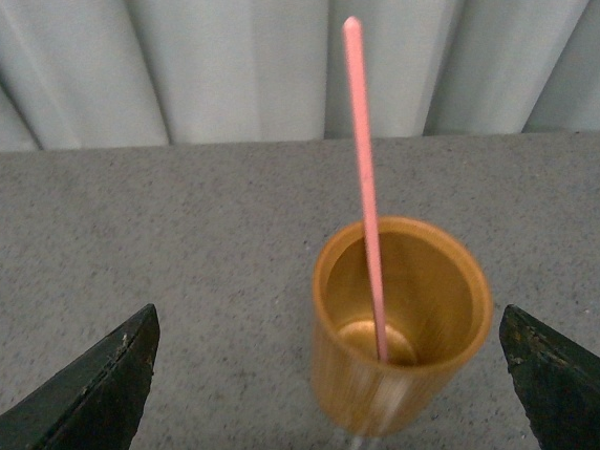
Looking at this photo, is the spot at (592, 25) or the spot at (45, 379) farther from where the picture was taken?
(a) the spot at (592, 25) (b) the spot at (45, 379)
Answer: a
Distance of the spot at (356, 265) from the lens?
(a) 22.3 cm (b) 7.7 cm (c) 10.9 cm (d) 15.6 cm
Answer: a
Range to the spot at (450, 2)?
(a) 19.4 cm (b) 34.7 cm
Answer: b
i need the depth for the spot at (99, 255)
(a) 16.5 cm (b) 3.6 cm (c) 35.4 cm (d) 7.6 cm
Answer: c
How far off is the spot at (502, 120) from whoever took this picture?
(a) 22.4 cm (b) 92.3 cm (c) 11.0 cm (d) 45.4 cm
Answer: d
Estimate the true distance between the spot at (45, 379) and the spot at (450, 2).
(a) 42.7 cm (b) 77.0 cm (c) 13.2 cm (d) 23.7 cm
Answer: a
how far away is the spot at (92, 240) from the camera in this shot
(a) 59.3 cm (b) 36.4 cm
Answer: b
